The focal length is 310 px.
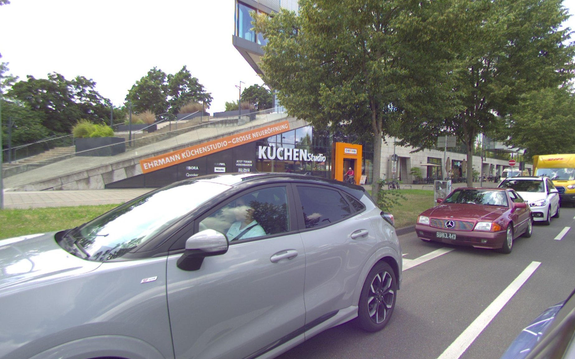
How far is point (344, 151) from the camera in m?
29.9

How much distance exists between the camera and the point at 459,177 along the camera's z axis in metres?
49.4

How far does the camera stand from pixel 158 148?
19972mm

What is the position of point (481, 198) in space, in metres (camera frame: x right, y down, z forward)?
(5.56, 0.53, 8.93)

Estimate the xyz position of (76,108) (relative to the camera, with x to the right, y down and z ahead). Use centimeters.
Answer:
(-2860, -929, 4152)

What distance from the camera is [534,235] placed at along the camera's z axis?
8.22 meters

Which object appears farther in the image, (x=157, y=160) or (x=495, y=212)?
(x=157, y=160)

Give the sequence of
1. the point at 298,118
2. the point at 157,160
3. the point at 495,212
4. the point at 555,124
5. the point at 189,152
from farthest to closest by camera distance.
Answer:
1. the point at 555,124
2. the point at 189,152
3. the point at 157,160
4. the point at 298,118
5. the point at 495,212

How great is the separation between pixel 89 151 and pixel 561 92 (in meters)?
40.3

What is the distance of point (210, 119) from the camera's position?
2746 cm

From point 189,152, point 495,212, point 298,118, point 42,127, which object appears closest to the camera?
point 495,212

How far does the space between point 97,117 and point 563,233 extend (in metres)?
50.2

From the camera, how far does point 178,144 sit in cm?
2009

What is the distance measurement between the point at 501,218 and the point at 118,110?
48.6 metres

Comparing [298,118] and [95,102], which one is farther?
[95,102]

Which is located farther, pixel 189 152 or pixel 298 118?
pixel 189 152

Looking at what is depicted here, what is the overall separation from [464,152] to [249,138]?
46048mm

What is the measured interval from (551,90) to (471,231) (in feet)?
104

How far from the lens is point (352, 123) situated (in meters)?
10.6

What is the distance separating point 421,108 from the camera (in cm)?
1130

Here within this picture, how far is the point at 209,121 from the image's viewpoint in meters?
26.3

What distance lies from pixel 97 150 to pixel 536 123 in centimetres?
3602

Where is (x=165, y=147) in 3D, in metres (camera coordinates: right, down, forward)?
(-7.97, -2.04, 20.12)
